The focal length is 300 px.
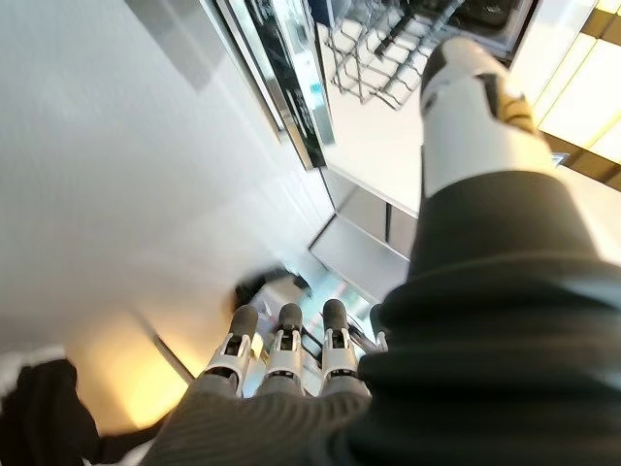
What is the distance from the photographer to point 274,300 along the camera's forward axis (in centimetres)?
152.7

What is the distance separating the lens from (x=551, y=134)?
51.57 inches

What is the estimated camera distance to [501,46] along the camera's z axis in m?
0.570
